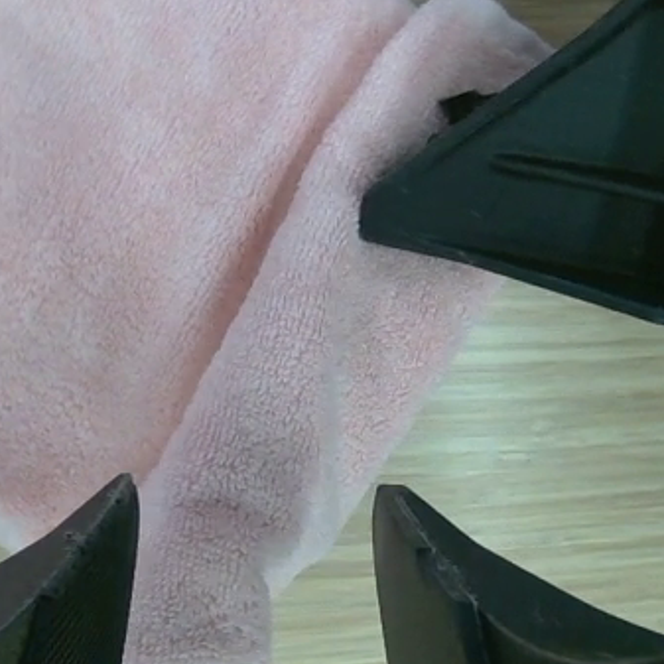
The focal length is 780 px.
Input: How far are you from the large plain salmon-pink terry towel at (4, 199)? Measure from the fingertips. (Unit: centimeters)
Output: 12.3
